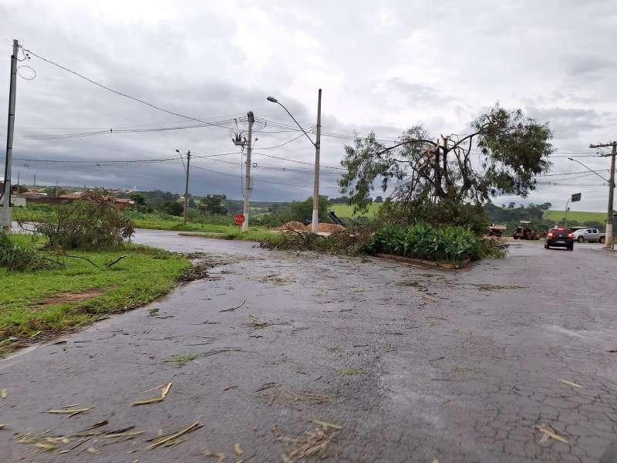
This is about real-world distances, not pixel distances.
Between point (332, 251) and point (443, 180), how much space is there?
24.7 ft

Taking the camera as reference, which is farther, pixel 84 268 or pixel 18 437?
pixel 84 268

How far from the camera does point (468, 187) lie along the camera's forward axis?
78.8ft

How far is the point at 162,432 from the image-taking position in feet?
10.2

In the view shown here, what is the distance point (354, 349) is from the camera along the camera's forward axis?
5.21 m

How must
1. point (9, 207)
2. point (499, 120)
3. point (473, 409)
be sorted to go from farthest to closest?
point (499, 120) > point (9, 207) > point (473, 409)

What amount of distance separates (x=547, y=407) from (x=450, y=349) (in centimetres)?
166

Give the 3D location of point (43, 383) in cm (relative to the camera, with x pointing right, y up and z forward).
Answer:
(-240, -138, 405)

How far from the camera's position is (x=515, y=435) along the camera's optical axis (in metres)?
3.11

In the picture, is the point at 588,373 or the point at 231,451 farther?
the point at 588,373

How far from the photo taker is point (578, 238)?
2037 inches

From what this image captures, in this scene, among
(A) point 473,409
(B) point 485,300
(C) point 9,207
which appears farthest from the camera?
(C) point 9,207

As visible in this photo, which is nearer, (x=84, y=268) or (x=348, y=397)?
(x=348, y=397)

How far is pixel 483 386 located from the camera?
159 inches

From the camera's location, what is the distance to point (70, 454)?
2.85m

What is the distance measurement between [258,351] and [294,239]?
58.1ft

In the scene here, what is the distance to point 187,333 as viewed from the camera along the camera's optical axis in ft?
19.2

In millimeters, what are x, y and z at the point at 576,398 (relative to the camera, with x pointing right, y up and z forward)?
(2276, -1418, 3803)

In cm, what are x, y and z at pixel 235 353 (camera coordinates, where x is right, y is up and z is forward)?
(-81, -136, 497)

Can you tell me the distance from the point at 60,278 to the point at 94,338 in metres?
4.47

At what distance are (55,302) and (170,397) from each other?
4.51 m

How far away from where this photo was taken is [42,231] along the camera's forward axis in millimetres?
14938

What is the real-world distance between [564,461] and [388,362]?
209 cm
